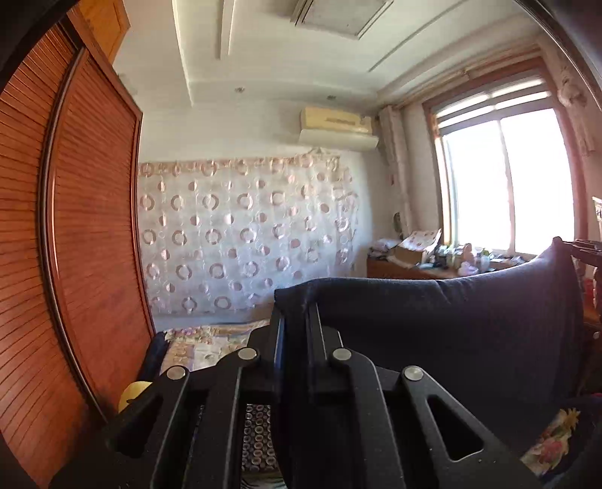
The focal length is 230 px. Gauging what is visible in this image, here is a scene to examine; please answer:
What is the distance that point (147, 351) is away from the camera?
3.031ft

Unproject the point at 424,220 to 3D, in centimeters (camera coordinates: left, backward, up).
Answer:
(-132.7, -209.2, 33.9)

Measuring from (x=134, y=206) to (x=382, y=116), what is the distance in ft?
8.490

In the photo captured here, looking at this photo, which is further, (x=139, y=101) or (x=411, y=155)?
(x=411, y=155)

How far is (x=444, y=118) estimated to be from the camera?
160.7cm

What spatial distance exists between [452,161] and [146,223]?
2.920 metres

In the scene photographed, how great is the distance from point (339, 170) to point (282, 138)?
2.204 feet

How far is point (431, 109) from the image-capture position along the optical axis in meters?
1.674

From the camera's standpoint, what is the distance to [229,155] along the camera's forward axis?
6.452 ft

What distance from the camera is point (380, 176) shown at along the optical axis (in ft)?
7.995

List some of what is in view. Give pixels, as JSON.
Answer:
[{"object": "dark navy garment", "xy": [470, 324]}, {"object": "wooden wardrobe", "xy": [76, 245]}, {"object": "yellow plush toy", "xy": [131, 391]}]

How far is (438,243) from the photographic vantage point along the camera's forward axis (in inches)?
76.18

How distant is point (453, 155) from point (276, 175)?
1750mm

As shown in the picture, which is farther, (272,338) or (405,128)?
(405,128)

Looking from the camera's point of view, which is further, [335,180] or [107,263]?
[335,180]

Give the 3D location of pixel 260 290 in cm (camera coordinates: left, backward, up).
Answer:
(33.2, -217.3, -35.3)

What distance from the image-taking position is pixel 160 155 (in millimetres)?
1772

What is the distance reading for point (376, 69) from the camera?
1.514 metres
